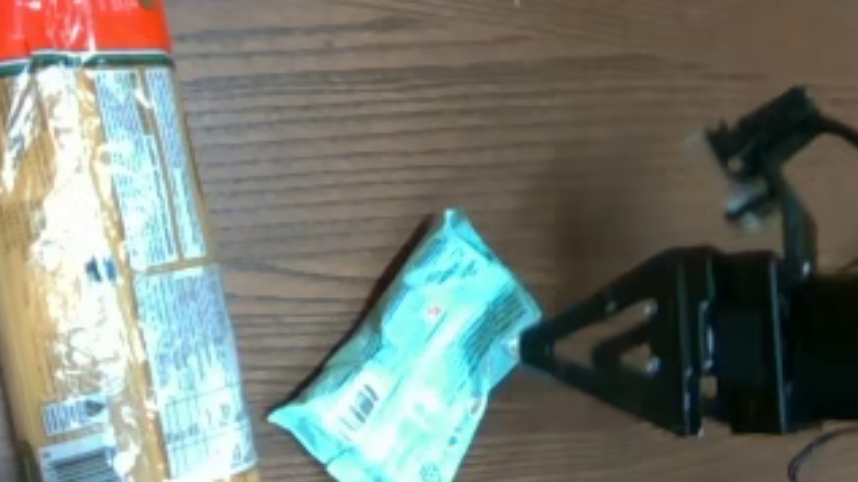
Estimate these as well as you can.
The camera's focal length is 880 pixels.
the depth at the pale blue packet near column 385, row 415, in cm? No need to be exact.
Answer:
37 centimetres
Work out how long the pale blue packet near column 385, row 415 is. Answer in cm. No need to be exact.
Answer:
12 centimetres
